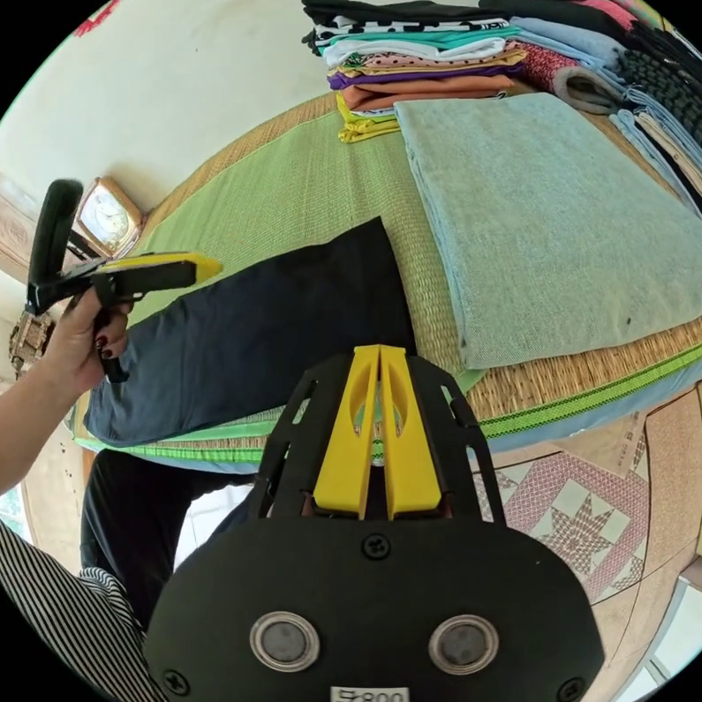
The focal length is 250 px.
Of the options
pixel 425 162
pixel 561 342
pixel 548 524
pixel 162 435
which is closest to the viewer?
pixel 561 342

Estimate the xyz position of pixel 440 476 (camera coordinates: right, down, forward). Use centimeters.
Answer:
(2.4, 3.5, 6.2)

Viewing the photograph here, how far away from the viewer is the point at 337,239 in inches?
11.27

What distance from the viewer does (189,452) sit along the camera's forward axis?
0.298 meters

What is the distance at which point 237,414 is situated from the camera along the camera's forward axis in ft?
0.879

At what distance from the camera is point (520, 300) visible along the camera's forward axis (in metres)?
0.162

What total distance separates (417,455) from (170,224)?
88.2 cm

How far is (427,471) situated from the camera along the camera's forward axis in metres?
0.064

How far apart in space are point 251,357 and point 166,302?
0.295 metres

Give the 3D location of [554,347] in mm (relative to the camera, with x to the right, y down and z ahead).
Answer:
(156, -3, 150)

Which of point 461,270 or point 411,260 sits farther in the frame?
point 411,260

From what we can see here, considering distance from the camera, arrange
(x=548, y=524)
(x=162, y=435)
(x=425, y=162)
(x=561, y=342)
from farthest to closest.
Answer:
1. (x=548, y=524)
2. (x=162, y=435)
3. (x=425, y=162)
4. (x=561, y=342)

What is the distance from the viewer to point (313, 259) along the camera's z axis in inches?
11.35

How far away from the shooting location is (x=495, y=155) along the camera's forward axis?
0.686ft

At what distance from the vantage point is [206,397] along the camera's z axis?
29.3 cm

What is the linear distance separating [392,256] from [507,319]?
5.54 inches

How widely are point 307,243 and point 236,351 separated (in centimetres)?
16.8

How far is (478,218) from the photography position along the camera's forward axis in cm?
18.7

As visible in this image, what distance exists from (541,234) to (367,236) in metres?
0.185

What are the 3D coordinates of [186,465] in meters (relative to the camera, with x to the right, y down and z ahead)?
(-0.259, 0.173, 0.317)

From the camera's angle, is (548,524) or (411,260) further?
(548,524)

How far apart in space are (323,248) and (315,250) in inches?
0.42

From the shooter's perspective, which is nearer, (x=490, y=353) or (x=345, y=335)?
(x=490, y=353)
